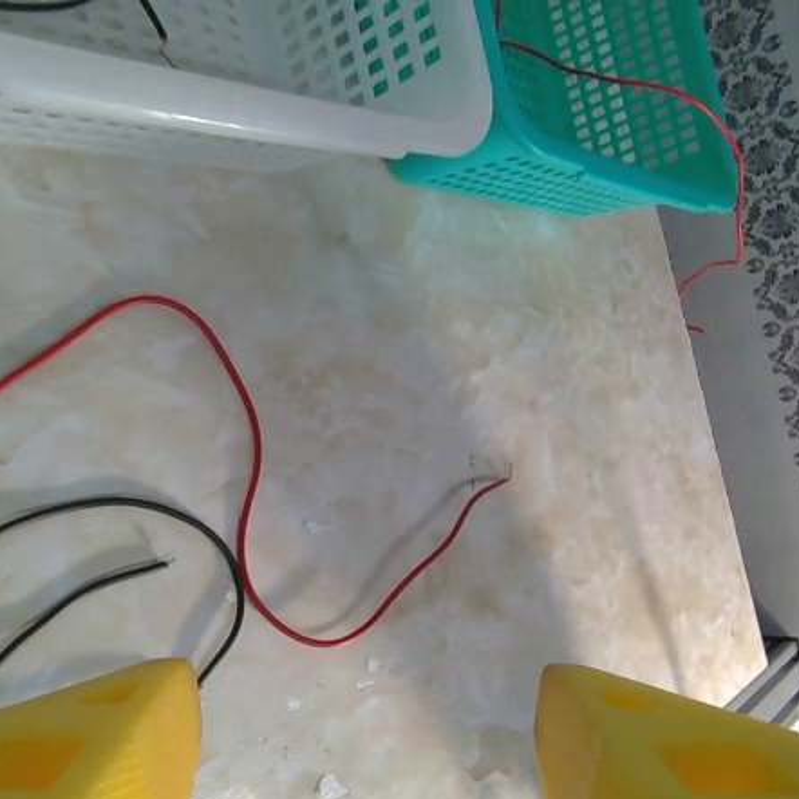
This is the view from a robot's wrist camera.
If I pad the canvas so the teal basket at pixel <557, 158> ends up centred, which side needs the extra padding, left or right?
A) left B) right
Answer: B
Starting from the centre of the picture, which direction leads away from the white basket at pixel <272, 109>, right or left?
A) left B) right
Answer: B
